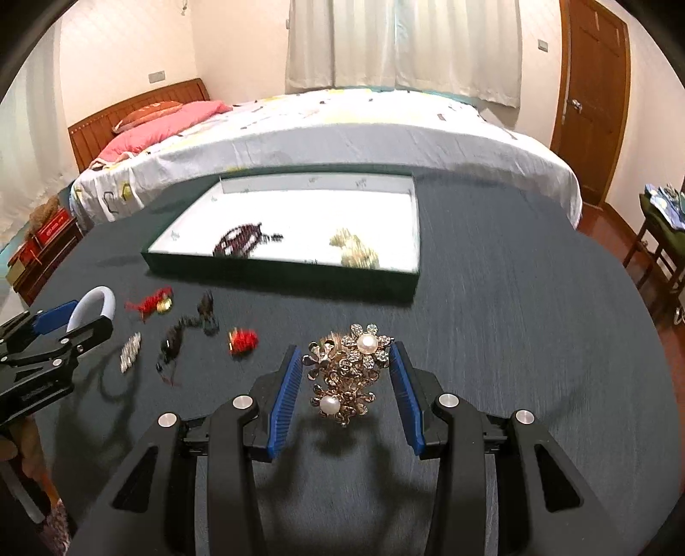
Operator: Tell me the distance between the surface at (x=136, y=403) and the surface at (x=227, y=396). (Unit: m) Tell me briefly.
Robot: Around 0.098 meters.
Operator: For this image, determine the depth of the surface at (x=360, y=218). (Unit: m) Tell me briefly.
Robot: The depth is 0.320 meters.
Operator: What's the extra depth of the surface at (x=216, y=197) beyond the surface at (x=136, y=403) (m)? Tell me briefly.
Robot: Estimated 0.240 meters.
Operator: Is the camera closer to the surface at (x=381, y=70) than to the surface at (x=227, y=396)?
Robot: no
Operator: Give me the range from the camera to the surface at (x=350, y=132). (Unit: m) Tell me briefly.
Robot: 0.480 meters or so.
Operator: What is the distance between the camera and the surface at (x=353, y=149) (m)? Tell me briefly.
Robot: That's 0.495 meters.
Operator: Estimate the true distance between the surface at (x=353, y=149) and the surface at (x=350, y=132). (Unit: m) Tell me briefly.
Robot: Around 0.037 meters.
